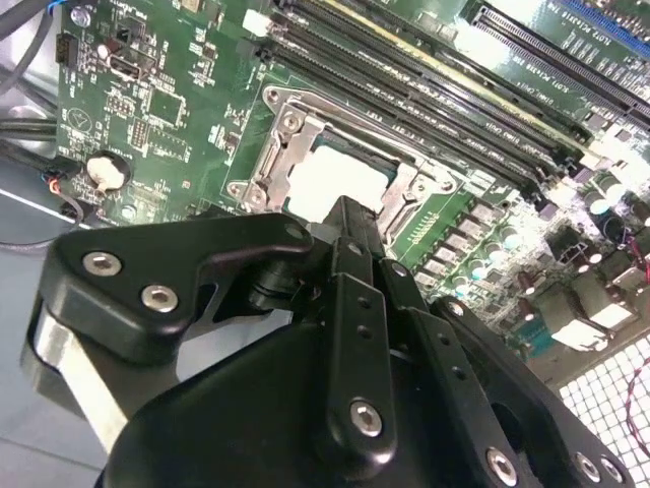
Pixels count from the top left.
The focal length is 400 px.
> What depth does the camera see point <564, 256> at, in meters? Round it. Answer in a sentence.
The estimated depth of point <564, 256> from the camera is 0.21 meters.
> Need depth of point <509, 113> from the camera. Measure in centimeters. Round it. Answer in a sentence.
From the viewpoint of this photo, point <509, 113> is 18 centimeters away.
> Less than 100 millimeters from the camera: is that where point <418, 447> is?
Yes
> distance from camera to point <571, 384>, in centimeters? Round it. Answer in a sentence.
Point <571, 384> sits 22 centimeters from the camera.
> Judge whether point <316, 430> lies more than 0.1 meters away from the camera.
No
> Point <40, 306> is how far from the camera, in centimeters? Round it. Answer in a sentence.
Measured from the camera, point <40, 306> is 7 centimeters away.
